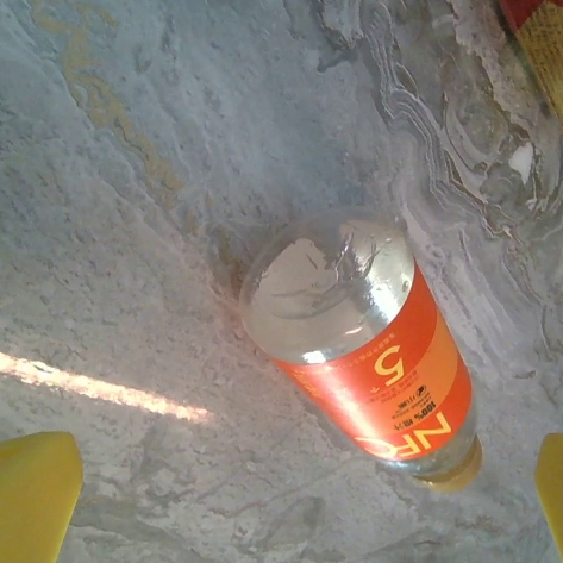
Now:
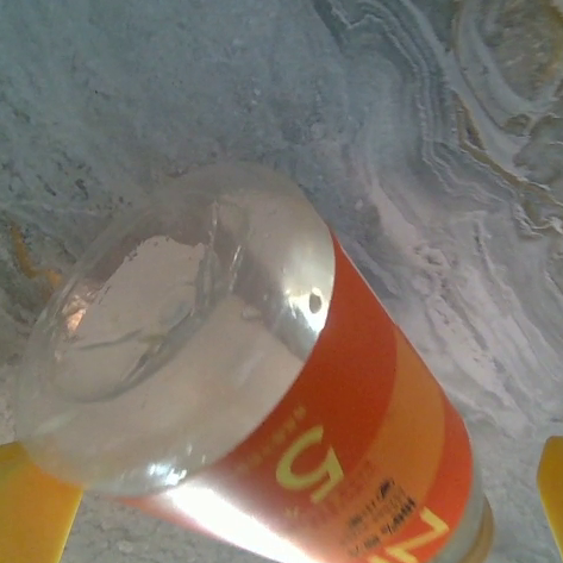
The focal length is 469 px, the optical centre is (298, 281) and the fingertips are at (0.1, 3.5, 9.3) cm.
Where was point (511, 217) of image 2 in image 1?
[480, 225]
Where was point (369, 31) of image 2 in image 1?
[402, 119]
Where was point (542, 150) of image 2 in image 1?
[494, 183]
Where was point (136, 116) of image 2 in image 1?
[288, 169]
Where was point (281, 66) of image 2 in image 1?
[359, 139]
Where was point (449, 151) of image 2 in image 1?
[444, 185]
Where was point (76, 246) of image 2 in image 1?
[252, 246]
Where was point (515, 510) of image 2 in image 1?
[496, 454]
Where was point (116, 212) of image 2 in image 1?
[273, 224]
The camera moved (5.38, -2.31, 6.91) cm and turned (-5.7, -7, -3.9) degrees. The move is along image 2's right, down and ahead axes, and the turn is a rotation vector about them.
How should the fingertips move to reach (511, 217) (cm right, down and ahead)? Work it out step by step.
Match in image 1: (480, 225)
Lens distortion: small
Corrected for the turn = (480, 225) rotated by (5.7, 7, 3.9) degrees = (559, 188)
Parallax in x = 559 - 511 = 48 px
Pixels from centre = 559 - 298 = 261 px
Depth = (focal length * move right - pixels from centre * move ahead) / parallax = (469 * 5.38 - 261 * 6.91) / 48 = (2523.22 - 1803.51) / 48 = 719.71 / 48 = 15.0 cm
Right of the camera = (x - centre x) * depth / focal length = (511 - 298) * 15.0 / 469 = 6.8 cm
Down from the camera = (y - centre y) * depth / focal length = (217 - 281) * 15.0 / 469 = -2.0 cm
Offset = (right, down, depth) - fingertips = (6.8, -2.0, 15.0) - (0.1, 3.5, 9.3) = (6.7, -5.5, 5.7) cm
Between the fingers? no
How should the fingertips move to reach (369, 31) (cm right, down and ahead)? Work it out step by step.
Match in image 1: (402, 119)
Lens distortion: small
Corrected for the turn = (402, 119) rotated by (5.7, 7, 3.9) degrees = (483, 68)
Parallax in x = 483 - 369 = 114 px
Pixels from centre = 483 - 298 = 185 px
Depth = (focal length * move right - pixels from centre * move ahead) / parallax = (469 * 5.38 - 185 * 6.91) / 114 = (2523.22 - 1278.35) / 114 = 1244.87 / 114 = 10.9 cm
Right of the camera = (x - centre x) * depth / focal length = (369 - 298) * 10.9 / 469 = 1.7 cm
Down from the camera = (y - centre y) * depth / focal length = (31 - 281) * 10.9 / 469 = -5.8 cm
Offset = (right, down, depth) - fingertips = (1.7, -5.8, 10.9) - (0.1, 3.5, 9.3) = (1.6, -9.3, 1.6) cm
Between the fingers? no
